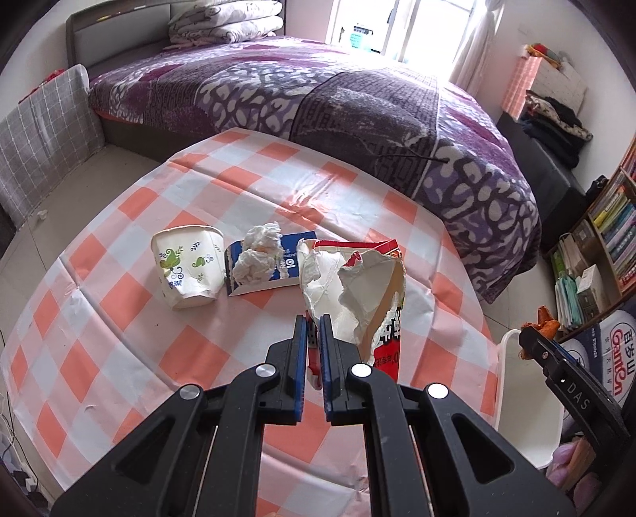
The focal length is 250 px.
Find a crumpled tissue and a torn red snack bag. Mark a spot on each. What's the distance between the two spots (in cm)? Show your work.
Crumpled tissue: at (258, 255), depth ≈ 21.6 cm
Torn red snack bag: at (358, 294), depth ≈ 12.1 cm
Gap across the image ≈ 7.5 cm
Depth gap = 21.6 - 12.1 = 9.5 cm
Straight-line distance = √(gap across the image² + depth gap²) = √(7.5² + 9.5²) = 12.1 cm
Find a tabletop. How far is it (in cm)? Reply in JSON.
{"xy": [278, 187], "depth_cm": 33.0}
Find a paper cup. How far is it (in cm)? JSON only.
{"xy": [187, 267], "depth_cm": 21.6}
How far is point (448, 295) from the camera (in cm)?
29.4
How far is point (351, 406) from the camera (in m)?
0.064
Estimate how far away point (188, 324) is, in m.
0.220
